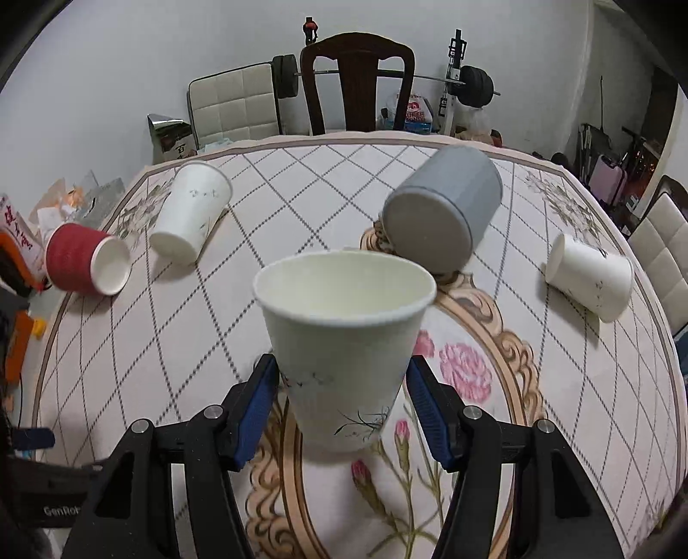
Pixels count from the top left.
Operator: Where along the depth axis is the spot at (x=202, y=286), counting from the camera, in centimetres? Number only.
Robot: 21.3
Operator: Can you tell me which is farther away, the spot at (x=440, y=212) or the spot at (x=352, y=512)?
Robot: spot at (x=440, y=212)
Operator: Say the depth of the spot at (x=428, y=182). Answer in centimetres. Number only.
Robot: 17.0
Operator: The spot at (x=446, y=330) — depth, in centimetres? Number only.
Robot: 18.7
